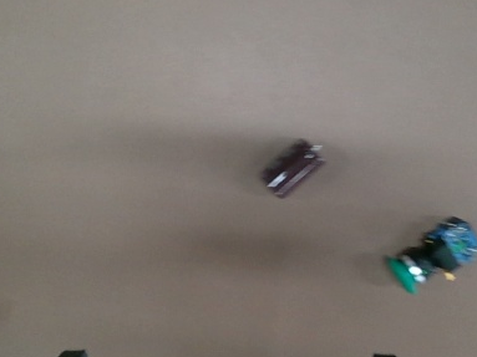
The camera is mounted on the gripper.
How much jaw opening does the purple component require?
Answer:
Approximately 3.1 cm
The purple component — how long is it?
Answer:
Approximately 5.8 cm
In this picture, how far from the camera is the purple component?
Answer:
Approximately 42.0 cm
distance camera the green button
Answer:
Approximately 43.5 cm
